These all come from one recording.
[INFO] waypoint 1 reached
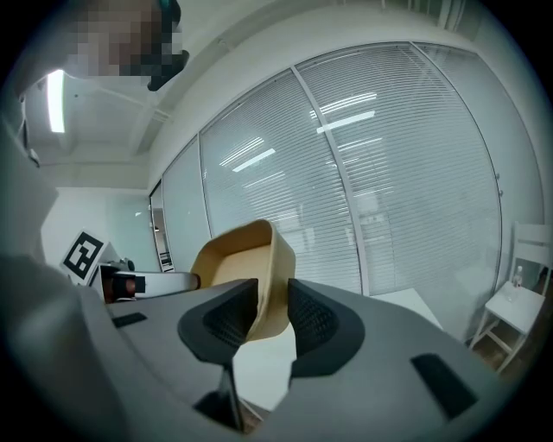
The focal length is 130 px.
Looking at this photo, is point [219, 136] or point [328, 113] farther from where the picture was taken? point [219, 136]
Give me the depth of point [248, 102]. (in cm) 84.5cm
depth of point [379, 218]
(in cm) 55.1cm
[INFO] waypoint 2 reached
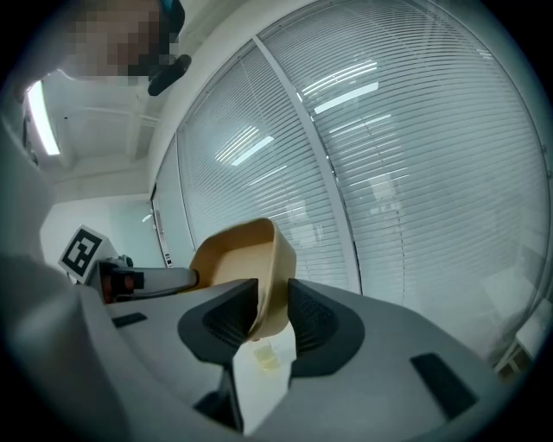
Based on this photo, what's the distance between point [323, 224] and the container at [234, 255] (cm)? 34.8cm
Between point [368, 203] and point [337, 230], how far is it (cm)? 13.0cm
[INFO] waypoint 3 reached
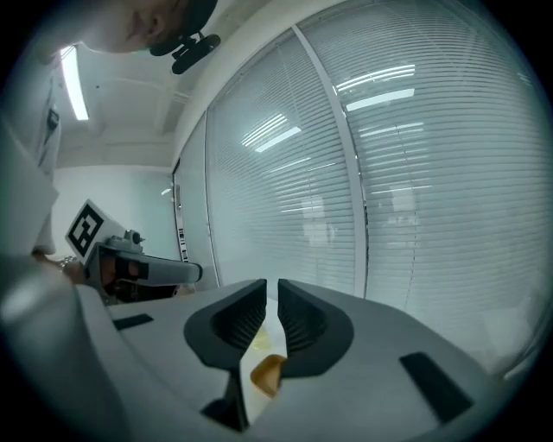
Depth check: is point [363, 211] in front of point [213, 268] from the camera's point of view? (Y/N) Y
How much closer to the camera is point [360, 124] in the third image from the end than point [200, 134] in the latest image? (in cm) 56.3cm
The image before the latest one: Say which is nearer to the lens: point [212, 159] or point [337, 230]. point [337, 230]
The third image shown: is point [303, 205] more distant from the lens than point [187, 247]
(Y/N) N
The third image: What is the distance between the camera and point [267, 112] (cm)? 57.1cm
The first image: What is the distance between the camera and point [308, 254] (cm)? 72.7cm
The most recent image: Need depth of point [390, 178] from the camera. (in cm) 30.5cm
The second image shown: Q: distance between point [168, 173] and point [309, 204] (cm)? 157.6cm
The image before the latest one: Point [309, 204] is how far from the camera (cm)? 44.8cm
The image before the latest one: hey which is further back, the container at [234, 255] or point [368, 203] point [368, 203]
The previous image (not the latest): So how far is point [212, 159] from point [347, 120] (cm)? 71.4cm
